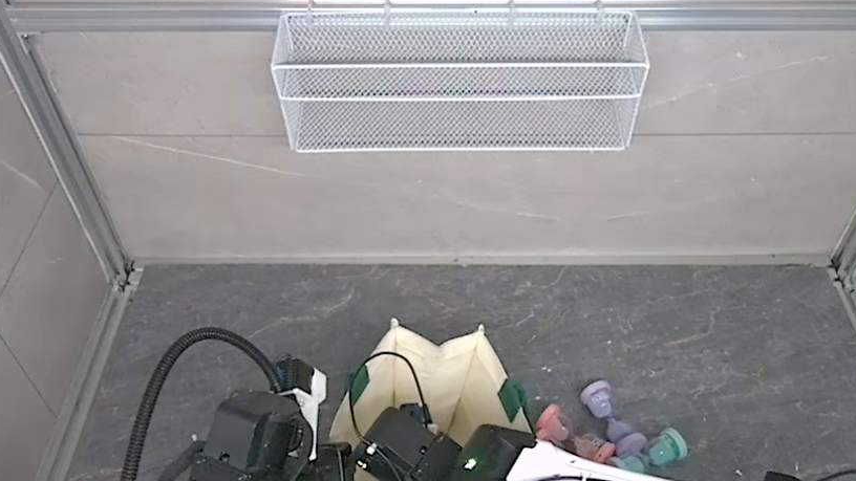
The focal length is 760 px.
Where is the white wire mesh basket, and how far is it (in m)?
(586, 84), 0.911 m
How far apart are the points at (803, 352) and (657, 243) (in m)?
0.282
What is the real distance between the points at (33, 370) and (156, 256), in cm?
30.9
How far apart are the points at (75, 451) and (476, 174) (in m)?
0.687
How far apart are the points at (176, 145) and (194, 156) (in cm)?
2.9
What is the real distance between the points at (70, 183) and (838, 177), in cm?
113.9
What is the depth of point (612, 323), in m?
1.159
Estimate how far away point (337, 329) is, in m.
1.153
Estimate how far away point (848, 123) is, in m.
1.080
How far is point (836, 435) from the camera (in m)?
1.036
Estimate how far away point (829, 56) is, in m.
1.001
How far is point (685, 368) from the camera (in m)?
1.106
